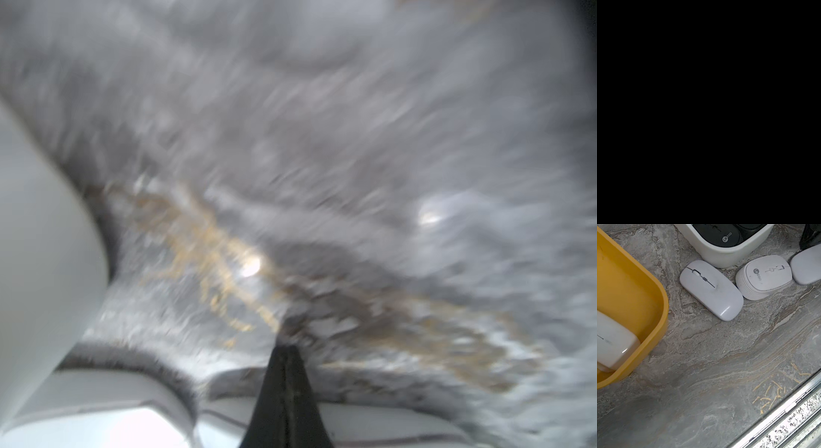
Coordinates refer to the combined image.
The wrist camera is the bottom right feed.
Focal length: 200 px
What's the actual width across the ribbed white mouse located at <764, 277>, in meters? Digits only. 0.06
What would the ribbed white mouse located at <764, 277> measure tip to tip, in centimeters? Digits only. 10
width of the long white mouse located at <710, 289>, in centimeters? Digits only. 6
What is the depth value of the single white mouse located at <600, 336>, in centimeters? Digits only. 28
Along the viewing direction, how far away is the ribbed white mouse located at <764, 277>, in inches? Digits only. 13
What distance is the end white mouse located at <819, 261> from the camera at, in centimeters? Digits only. 36
